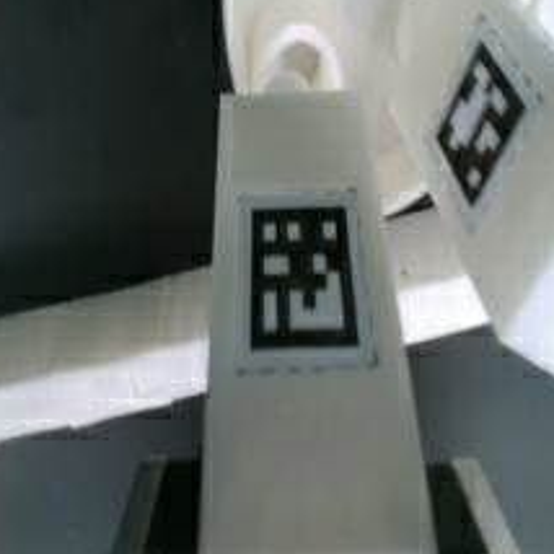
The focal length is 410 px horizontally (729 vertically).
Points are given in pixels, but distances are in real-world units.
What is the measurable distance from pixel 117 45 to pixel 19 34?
1.50 inches

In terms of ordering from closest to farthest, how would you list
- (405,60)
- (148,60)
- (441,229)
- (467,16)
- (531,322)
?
(531,322) → (467,16) → (405,60) → (148,60) → (441,229)

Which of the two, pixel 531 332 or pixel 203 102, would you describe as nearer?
pixel 531 332

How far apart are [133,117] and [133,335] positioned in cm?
5.8

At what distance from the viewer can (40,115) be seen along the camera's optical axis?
175mm

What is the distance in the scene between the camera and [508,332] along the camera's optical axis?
105mm

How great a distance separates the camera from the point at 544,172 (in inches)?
3.95

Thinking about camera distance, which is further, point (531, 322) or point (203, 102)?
point (203, 102)

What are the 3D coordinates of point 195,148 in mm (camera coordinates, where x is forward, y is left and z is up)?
(185, 37, 33)

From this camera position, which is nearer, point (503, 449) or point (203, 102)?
point (203, 102)

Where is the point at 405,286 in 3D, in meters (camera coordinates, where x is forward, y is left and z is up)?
(0.183, -0.058, -0.002)

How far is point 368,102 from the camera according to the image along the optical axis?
0.172 metres

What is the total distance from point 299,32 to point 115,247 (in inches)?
4.52

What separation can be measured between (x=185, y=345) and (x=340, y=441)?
13.0cm

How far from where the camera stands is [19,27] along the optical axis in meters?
0.162

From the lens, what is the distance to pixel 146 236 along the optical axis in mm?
201

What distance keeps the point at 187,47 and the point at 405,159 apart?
0.096m

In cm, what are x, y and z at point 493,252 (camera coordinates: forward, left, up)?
(11.1, -5.8, 0.4)

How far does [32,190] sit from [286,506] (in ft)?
0.564

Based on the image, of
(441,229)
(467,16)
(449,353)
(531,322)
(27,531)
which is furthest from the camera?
(27,531)

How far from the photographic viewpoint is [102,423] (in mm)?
247

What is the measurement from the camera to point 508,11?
11.3cm

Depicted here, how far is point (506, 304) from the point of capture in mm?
106
